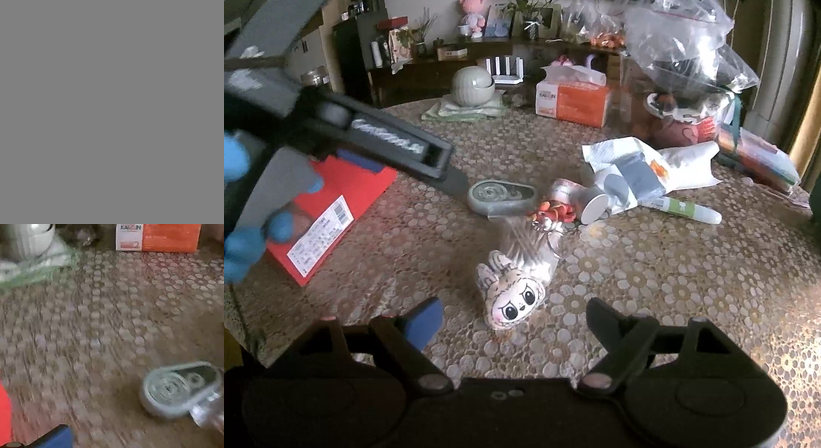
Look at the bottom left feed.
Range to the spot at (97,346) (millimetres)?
307 millimetres
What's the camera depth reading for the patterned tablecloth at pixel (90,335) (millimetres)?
318 millimetres
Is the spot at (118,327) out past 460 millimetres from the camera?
no
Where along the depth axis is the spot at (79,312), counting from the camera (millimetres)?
347 millimetres
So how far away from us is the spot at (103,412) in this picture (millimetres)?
251 millimetres
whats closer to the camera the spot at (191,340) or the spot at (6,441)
the spot at (6,441)
